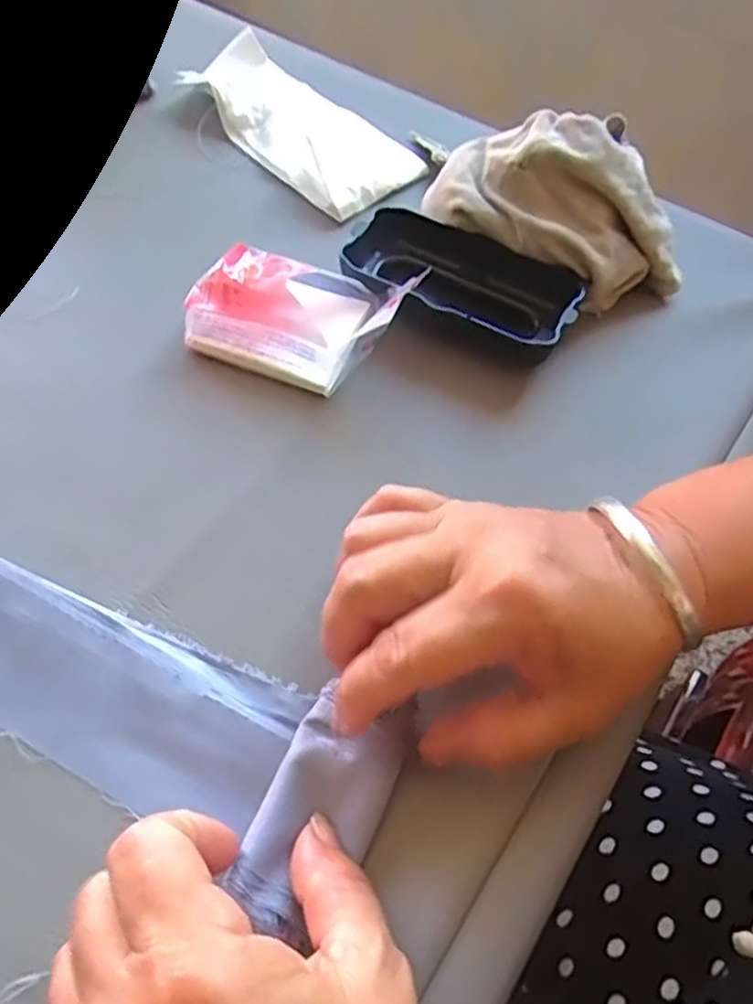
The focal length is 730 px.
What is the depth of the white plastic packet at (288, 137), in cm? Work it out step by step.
Edges: (209, 63), (387, 197)
Real size ≈ 12.9 cm
Size in pixels = √((387 - 209)² + (197 - 63)²) = 223 px
Depth = focal length × real size / size in pixels = 730 × 12.9 / 223 = 42.2 cm
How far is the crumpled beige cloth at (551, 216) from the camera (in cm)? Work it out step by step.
Edges: (422, 211), (664, 211)
Real size ≈ 11.7 cm
Size in pixels = 664 - 422 = 242 px
Depth = focal length × real size / size in pixels = 730 × 11.7 / 242 = 35.3 cm
